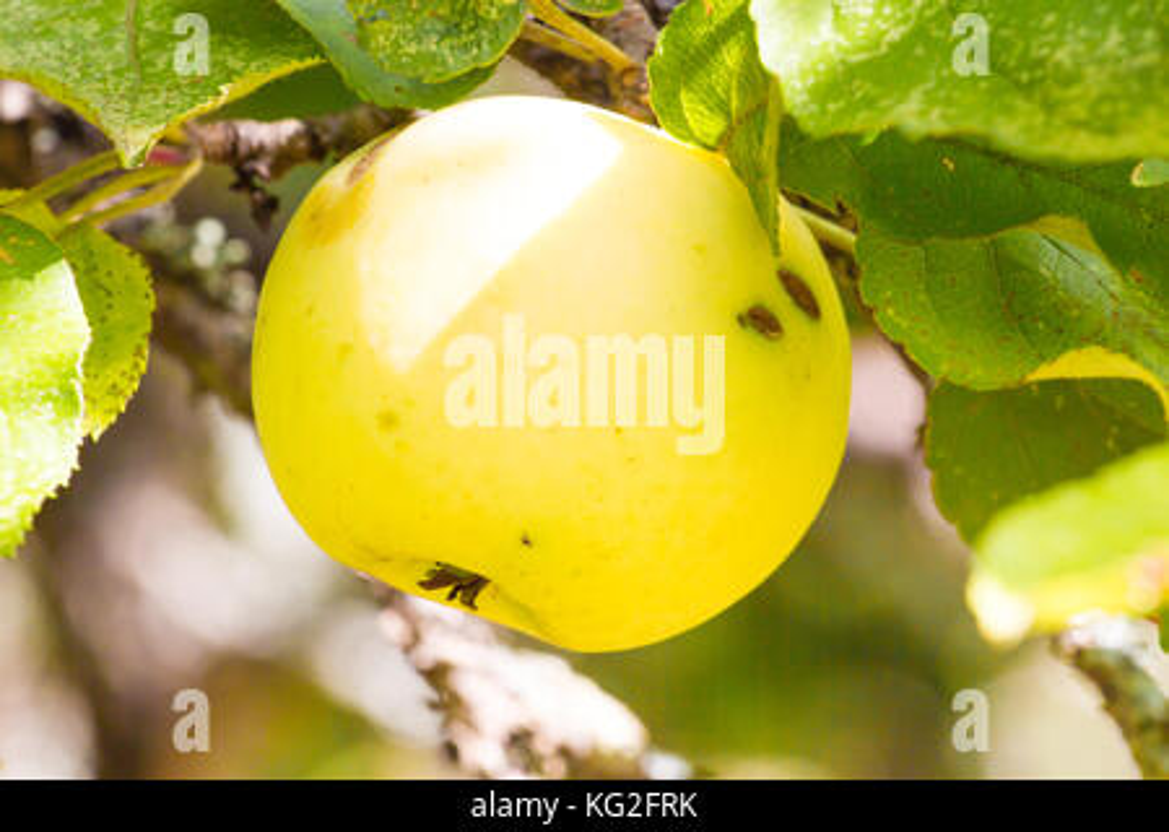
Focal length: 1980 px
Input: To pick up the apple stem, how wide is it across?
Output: 0.3 cm wide.
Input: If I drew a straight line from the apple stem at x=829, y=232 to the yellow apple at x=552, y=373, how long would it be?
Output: approx 6.5 cm
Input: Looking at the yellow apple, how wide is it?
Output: 6.7 cm
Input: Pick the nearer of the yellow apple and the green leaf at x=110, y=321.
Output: Looks like the yellow apple.
